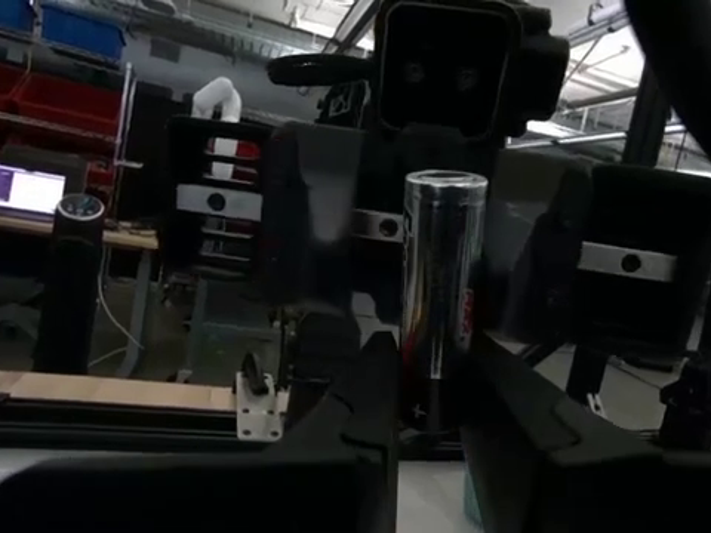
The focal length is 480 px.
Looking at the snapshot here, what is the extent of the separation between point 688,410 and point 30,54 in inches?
166.94

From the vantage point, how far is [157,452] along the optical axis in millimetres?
504

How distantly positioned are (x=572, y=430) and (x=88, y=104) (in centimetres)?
404.5

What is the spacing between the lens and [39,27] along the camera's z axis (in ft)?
10.917

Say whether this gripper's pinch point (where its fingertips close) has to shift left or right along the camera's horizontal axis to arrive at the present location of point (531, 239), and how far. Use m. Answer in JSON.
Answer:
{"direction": "right", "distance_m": 0.035}

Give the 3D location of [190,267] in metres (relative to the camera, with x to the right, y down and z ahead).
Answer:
(-0.059, 0.000, 0.175)

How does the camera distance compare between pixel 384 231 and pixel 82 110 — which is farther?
pixel 82 110

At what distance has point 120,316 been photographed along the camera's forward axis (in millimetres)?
3031

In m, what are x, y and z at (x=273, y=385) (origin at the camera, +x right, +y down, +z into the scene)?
(-0.113, 0.165, 0.670)

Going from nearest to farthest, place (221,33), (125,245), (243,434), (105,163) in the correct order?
1. (243,434)
2. (125,245)
3. (105,163)
4. (221,33)

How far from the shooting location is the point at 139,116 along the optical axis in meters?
3.467

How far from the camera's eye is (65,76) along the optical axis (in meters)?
3.477

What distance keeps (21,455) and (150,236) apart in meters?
2.328

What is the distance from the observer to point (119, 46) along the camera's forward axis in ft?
11.483

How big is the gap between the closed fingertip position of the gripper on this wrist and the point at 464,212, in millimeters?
41

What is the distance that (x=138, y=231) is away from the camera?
2.696m

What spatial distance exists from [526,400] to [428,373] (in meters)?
0.021

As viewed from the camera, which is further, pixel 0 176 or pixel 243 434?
pixel 0 176

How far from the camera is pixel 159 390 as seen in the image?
0.638 meters

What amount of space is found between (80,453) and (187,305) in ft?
10.618

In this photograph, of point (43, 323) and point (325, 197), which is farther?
point (43, 323)

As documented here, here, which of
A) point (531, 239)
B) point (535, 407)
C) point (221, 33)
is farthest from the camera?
point (221, 33)

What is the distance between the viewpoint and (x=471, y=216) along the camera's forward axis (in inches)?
3.21

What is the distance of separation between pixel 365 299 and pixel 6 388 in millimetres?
597

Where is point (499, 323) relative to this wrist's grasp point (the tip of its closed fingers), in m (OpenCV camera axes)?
(0.026, -0.003, 0.031)

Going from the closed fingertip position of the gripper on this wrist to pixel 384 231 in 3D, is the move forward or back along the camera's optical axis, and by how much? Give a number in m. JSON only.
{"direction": "forward", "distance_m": 0.048}

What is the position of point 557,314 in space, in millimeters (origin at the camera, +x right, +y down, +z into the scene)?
(63, 15, 145)
